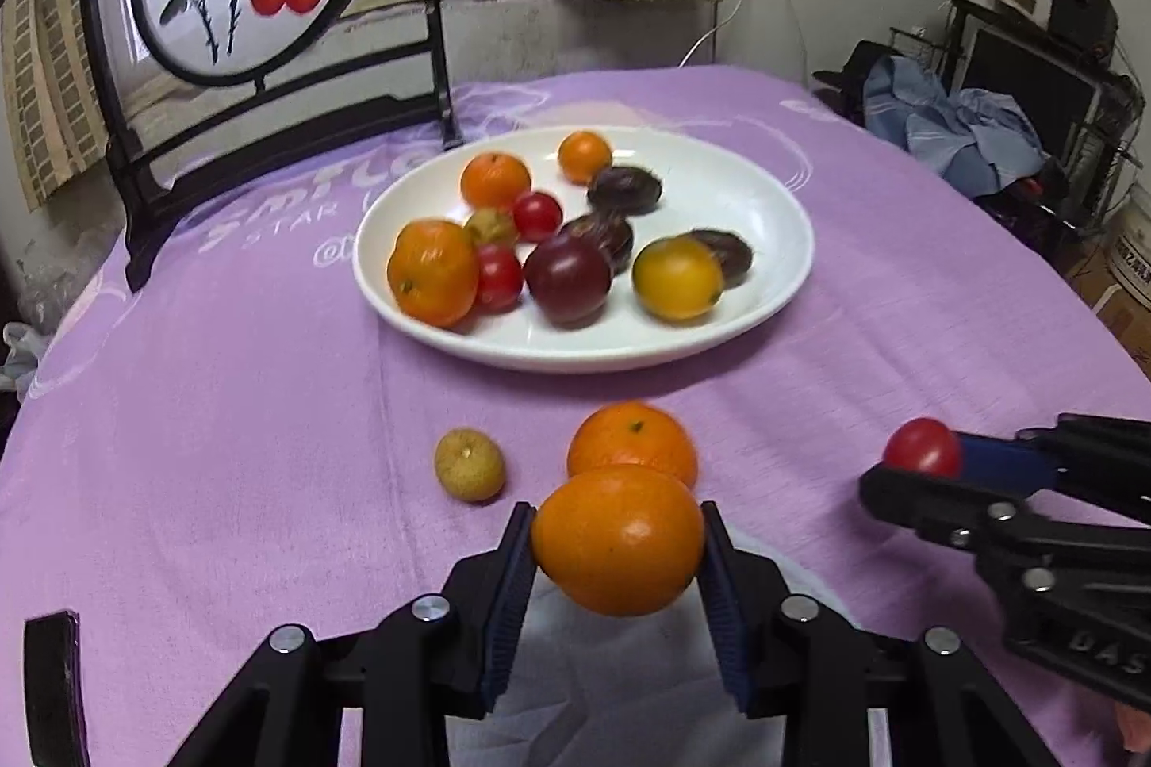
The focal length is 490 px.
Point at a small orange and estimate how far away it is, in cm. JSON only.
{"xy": [618, 534], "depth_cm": 9.6}
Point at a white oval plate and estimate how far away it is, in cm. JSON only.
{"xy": [715, 187], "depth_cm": 31.5}
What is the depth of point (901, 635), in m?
0.138
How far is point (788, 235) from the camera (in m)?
0.256
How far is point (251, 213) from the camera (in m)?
0.330
